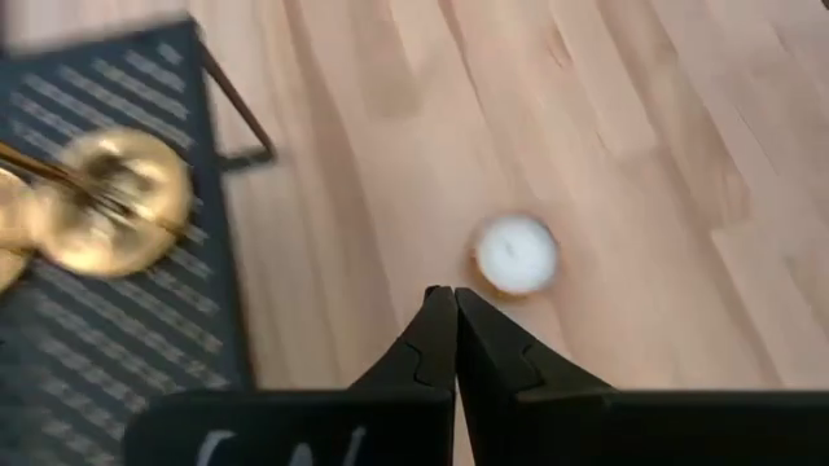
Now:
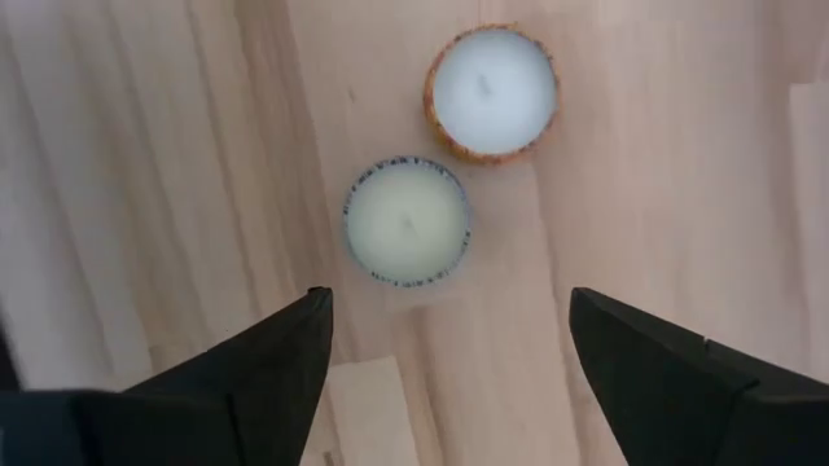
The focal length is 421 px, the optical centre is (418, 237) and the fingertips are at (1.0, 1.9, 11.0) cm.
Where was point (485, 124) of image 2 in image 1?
[514, 274]
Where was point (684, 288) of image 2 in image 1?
[678, 370]
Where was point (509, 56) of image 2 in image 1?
[523, 229]
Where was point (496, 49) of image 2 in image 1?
[514, 226]
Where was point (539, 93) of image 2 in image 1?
[544, 250]
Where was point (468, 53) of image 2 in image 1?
[497, 231]
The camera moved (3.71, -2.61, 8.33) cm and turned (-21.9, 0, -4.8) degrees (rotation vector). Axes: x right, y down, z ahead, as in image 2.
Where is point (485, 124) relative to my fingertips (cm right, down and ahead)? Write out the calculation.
Match in image 1: (514, 274)
Lens distortion: small
With the camera's turn undone = (514, 274) rotated by (21.9, 0, 4.8) degrees = (521, 118)
Parallax in x = 521 − 485 = 36 px
Pixels from centre = 521 − 418 = 103 px
Depth = (focal length × move right − pixels from centre × move ahead) / parallax = (421 × 3.71 − 103 × 8.33) / 36 = (1561.91 − 857.99) / 36 = 703.92 / 36 = 19.6 cm
Right of the camera = (x − centre x) × depth / focal length = (485 − 418) × 19.6 / 421 = 3.1 cm
Down from the camera = (y − centre y) × depth / focal length = (124 − 237) × 19.6 / 421 = -5.3 cm
From the fingertips = (right, down, depth) − fingertips = (3.1, -5.3, 19.6) − (1.0, 1.9, 11.0) = (2.1, -7.2, 8.6) cm
Between the fingers? no
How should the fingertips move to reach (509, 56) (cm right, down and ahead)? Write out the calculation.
Match in image 1: (523, 229)
Lens distortion: small
With the camera's turn undone = (523, 229) rotated by (21.9, 0, 4.8) degrees = (539, 69)
Parallax in x = 539 − 509 = 30 px
Pixels from centre = 539 − 418 = 121 px
Depth = (focal length × move right − pixels from centre × move ahead) / parallax = (421 × 3.71 − 121 × 8.33) / 30 = (1561.91 − 1007.93) / 30 = 553.98 / 30 = 18.5 cm
Right of the camera = (x − centre x) × depth / focal length = (509 − 418) × 18.5 / 421 = 4.0 cm
Down from the camera = (y − centre y) × depth / focal length = (56 − 237) × 18.5 / 421 = -8.0 cm
From the fingertips = (right, down, depth) − fingertips = (4.0, -8.0, 18.5) − (1.0, 1.9, 11.0) = (3.0, -9.9, 7.5) cm
Between the fingers? no
